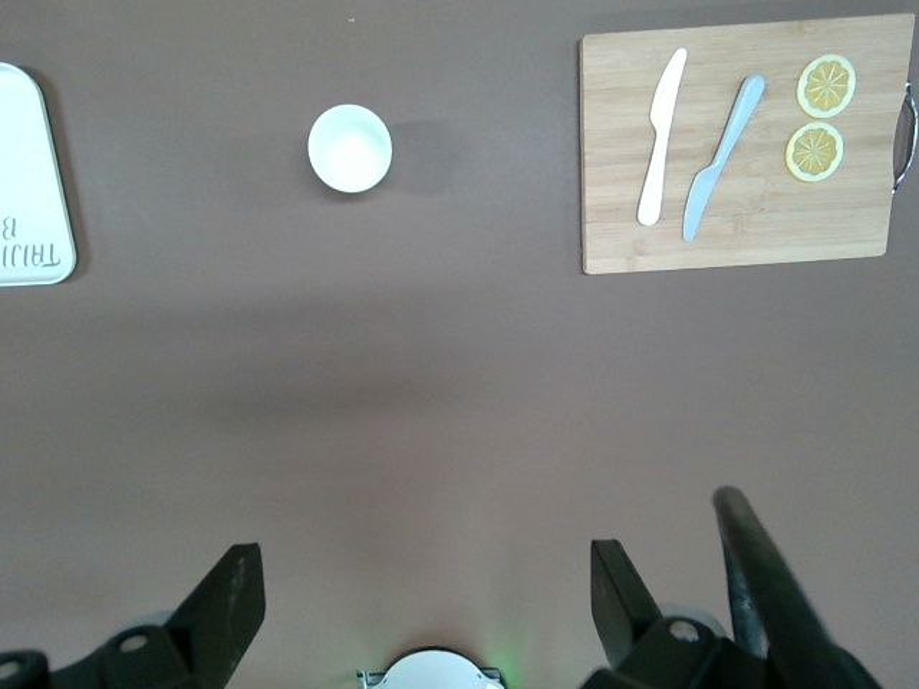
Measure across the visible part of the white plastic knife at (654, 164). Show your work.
Physical size ≈ 16.9 cm
Edge pixels: (644, 225), (674, 53)
Apparent size = √((674 − 644)² + (225 − 53)²) = 175 px
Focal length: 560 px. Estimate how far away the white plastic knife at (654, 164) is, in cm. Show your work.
Depth = focal length × physical size / apparent size = 560 × 16.9 / 175 = 54.1 cm
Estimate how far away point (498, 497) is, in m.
0.675
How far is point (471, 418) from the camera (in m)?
0.651
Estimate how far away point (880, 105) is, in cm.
56.4
